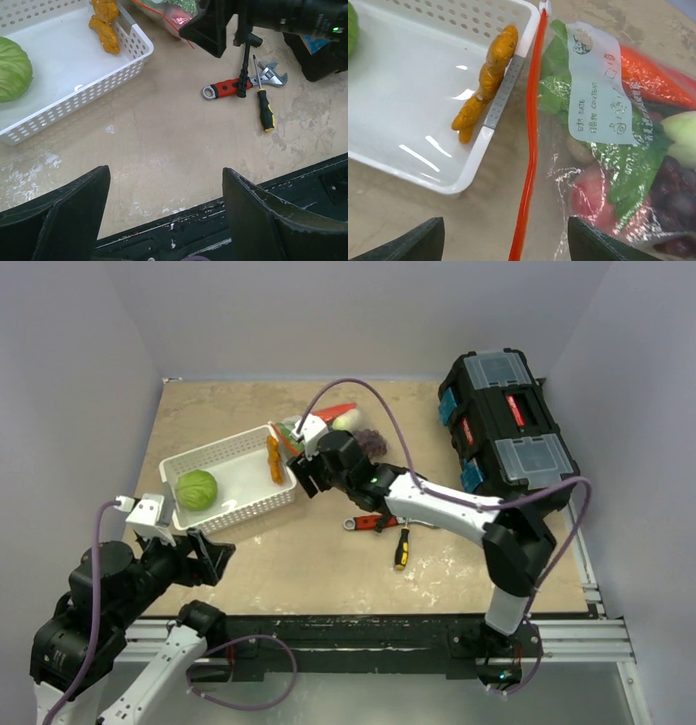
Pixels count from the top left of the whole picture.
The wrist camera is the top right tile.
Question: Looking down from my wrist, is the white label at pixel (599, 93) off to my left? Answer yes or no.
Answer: no

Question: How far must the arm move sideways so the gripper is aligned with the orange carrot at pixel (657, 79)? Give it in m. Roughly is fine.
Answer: right: 0.14 m

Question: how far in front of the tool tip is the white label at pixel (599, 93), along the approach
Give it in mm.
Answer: 134 mm

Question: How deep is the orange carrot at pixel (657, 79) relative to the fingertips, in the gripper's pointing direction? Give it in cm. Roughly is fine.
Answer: 16 cm

